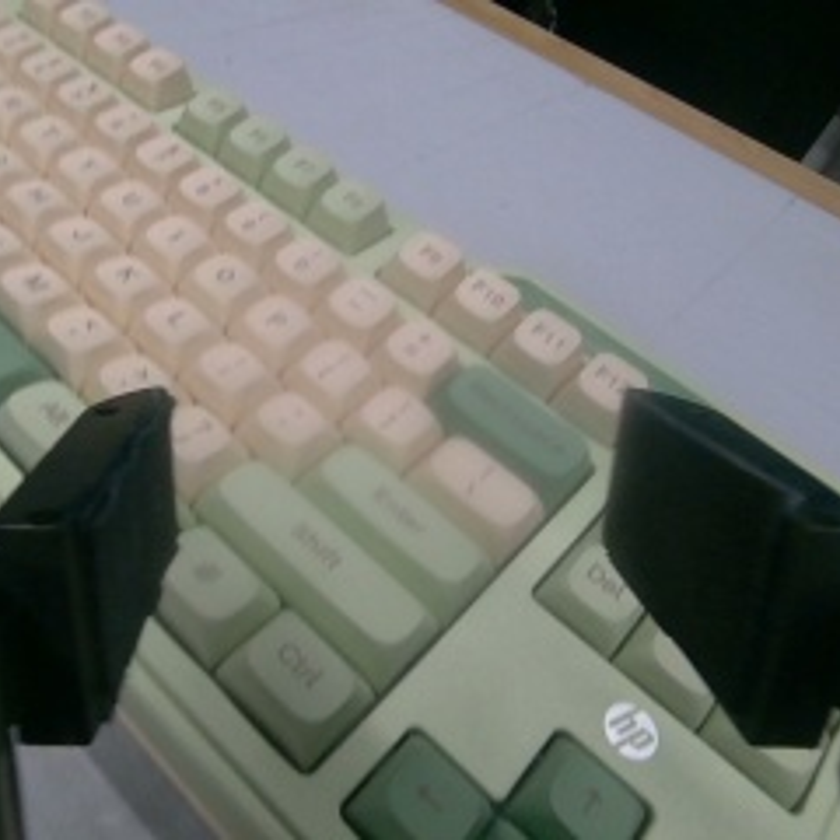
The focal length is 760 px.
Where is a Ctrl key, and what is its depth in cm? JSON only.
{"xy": [288, 677], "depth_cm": 12.8}
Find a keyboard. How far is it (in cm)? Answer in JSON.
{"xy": [40, 232], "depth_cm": 19.2}
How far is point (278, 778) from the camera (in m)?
0.123
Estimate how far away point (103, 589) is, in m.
0.073
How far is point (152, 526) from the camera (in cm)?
8.9
